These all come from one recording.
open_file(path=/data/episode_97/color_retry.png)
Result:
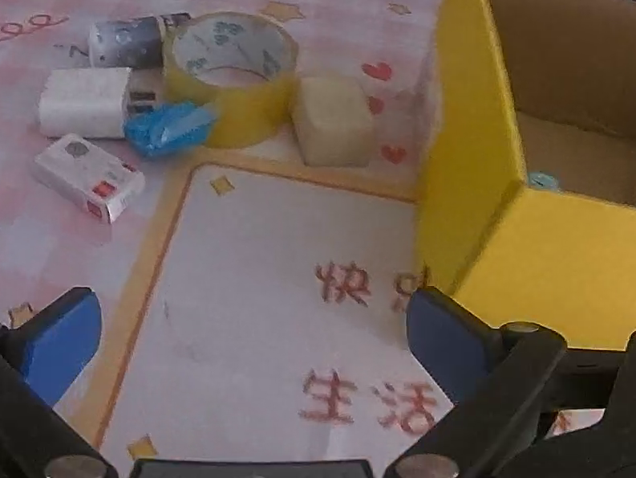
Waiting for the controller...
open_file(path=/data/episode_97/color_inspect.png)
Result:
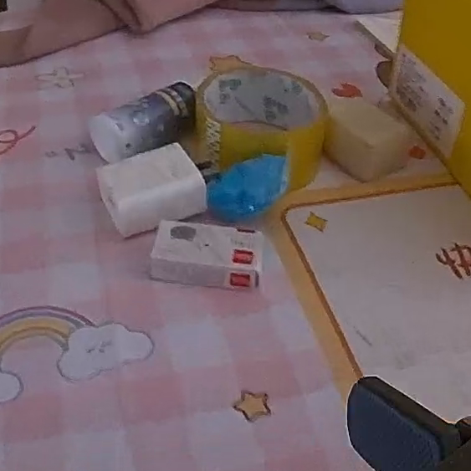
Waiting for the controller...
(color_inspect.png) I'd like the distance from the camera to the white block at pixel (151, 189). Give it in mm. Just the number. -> 343
